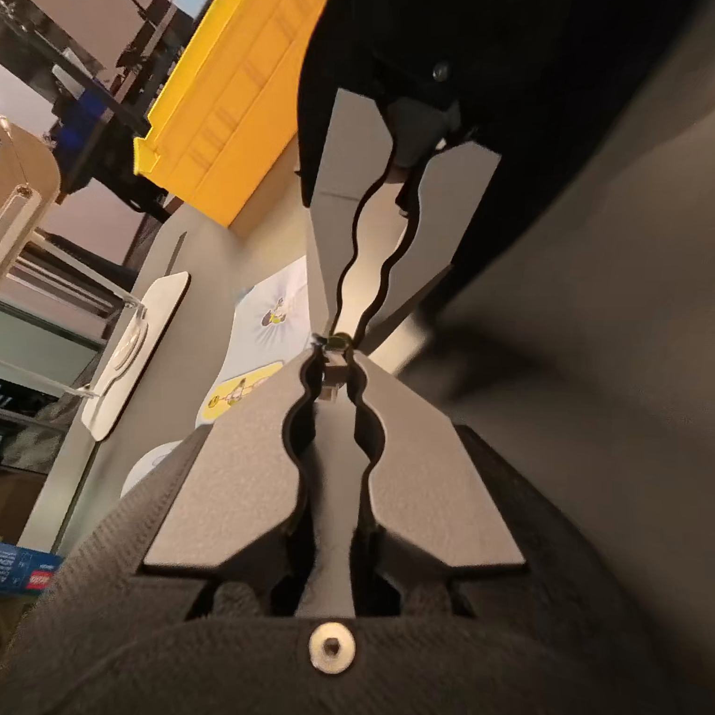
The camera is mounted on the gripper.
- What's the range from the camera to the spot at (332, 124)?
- About 14.6 centimetres
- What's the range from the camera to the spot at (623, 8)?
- About 19.4 centimetres
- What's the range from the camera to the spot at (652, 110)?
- About 16.2 centimetres
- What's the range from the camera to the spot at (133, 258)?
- About 473.3 centimetres
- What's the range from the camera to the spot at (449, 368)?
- About 16.2 centimetres
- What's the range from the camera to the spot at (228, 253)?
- About 40.8 centimetres
